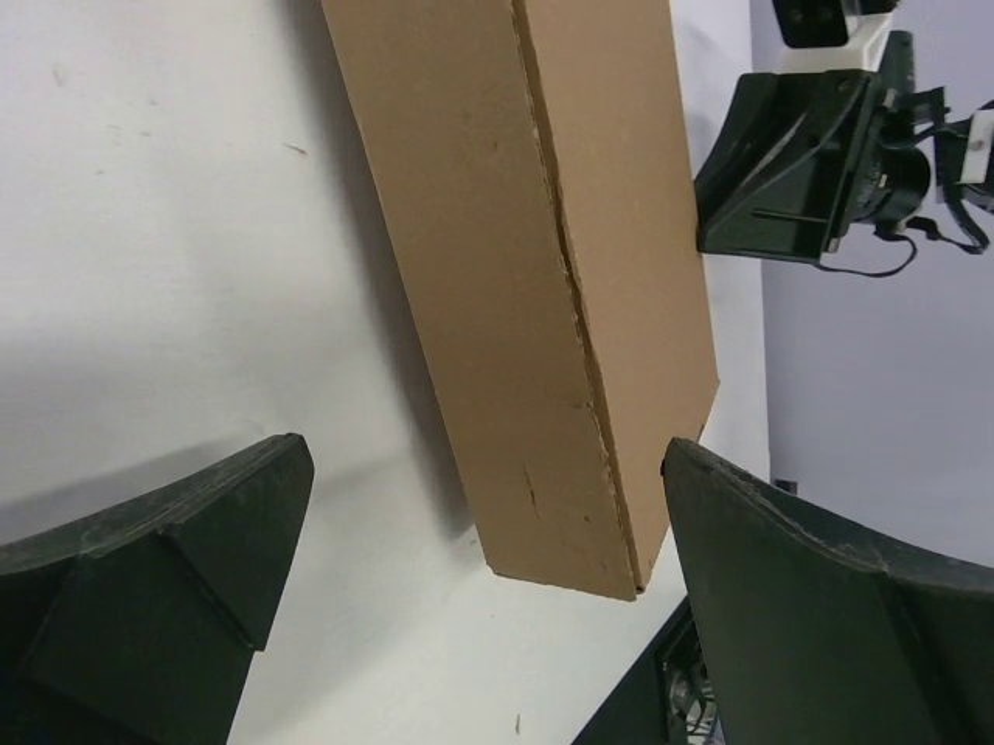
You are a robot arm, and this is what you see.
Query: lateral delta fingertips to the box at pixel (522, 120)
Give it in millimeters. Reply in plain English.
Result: Lining my fingers up with the box takes a sideways move of 8 mm to the right.
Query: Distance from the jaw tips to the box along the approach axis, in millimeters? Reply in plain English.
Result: For the fingertips to be even with the box, the arm must advance 67 mm.
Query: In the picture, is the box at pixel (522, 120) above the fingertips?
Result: Yes.
